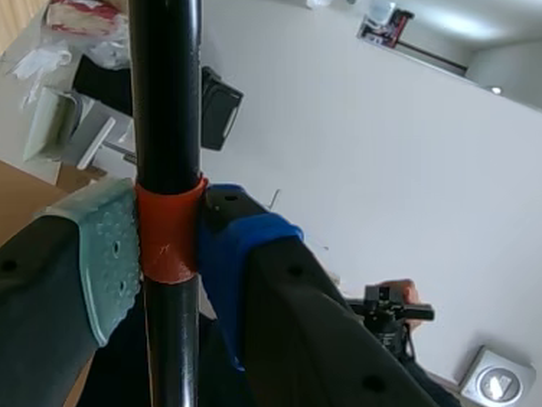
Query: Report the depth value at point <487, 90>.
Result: ~2.17 metres.
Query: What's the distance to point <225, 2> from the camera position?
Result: ~2.21 metres.
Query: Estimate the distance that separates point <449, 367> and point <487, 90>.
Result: ~1.14 metres.
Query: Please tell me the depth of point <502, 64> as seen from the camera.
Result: ~2.15 metres.
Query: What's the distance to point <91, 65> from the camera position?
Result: ~2.00 metres.
